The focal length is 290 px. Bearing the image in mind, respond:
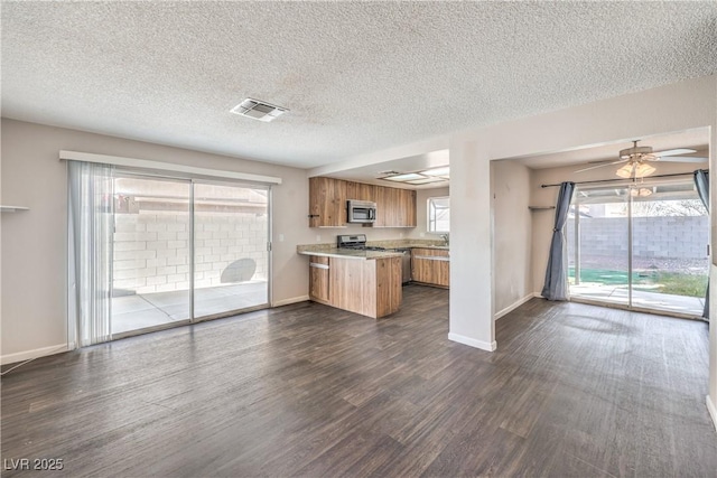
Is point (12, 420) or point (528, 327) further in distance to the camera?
point (528, 327)

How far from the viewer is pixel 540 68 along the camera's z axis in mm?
2057

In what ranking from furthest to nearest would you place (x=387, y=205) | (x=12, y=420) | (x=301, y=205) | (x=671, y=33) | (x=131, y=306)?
1. (x=387, y=205)
2. (x=301, y=205)
3. (x=131, y=306)
4. (x=12, y=420)
5. (x=671, y=33)

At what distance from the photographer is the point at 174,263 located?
13.6ft

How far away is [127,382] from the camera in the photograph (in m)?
2.62

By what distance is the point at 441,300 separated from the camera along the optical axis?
18.0 feet

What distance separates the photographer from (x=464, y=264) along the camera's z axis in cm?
346

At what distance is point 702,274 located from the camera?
4293 millimetres

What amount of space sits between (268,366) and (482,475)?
204cm

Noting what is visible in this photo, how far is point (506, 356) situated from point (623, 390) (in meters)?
0.92

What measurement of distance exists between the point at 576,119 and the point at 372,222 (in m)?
4.26

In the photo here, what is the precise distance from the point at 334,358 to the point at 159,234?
9.64 feet

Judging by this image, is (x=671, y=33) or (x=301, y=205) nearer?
(x=671, y=33)

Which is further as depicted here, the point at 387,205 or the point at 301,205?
the point at 387,205

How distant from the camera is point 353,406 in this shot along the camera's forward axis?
88.2 inches

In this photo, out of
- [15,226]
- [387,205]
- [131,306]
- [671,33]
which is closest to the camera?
[671,33]

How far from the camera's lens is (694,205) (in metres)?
4.33

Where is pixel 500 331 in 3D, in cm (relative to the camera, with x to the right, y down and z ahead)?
(185, 122, 386)

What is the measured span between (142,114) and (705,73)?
4.63m

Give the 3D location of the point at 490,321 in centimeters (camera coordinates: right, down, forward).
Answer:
(145, 92, 326)

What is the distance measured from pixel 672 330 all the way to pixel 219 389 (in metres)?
5.40

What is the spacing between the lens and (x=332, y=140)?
12.3 ft

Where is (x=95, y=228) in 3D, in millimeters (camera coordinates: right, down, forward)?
(-3063, -118, 3436)
